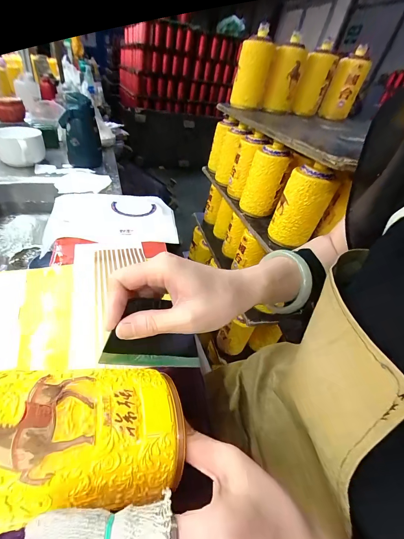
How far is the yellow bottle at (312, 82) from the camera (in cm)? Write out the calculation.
Edge pixels: (329, 40), (302, 116)
Physical size: about 24.9 cm
Size in the image = sqrt((329 - 302)^2 + (116 - 40)^2) = 81 px
Focal length: about 250 px
Depth = focal length * physical size / size in the image = 250 * 24.9 / 81 = 76.9 cm
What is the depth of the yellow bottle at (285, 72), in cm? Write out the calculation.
Edge pixels: (298, 31), (274, 112)
Physical size: about 25.0 cm
Size in the image = sqrt((298 - 274)^2 + (112 - 31)^2) = 84 px
Depth = focal length * physical size / size in the image = 250 * 25.0 / 84 = 74.4 cm
